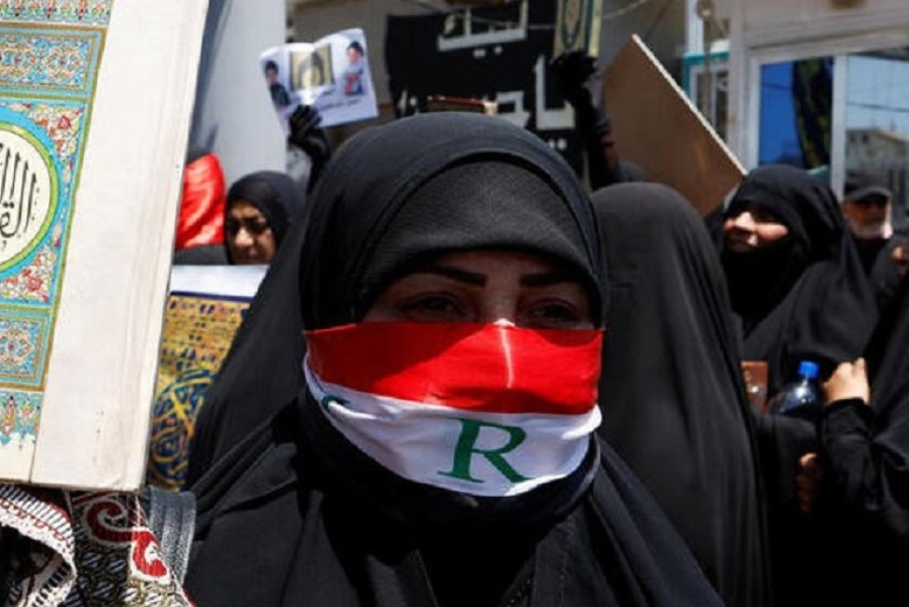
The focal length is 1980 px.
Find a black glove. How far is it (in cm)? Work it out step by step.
Location: (581, 90)
Edges: (565, 53), (599, 137)
Size in the image = sqrt((599 - 565)^2 + (137 - 53)^2) = 91 px
Physical size ≈ 20.0 cm
Depth = focal length * physical size / size in the image = 1980 * 20.0 / 91 = 435.2 cm
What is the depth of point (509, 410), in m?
2.223
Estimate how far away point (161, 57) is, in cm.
193.6
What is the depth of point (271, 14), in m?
5.650
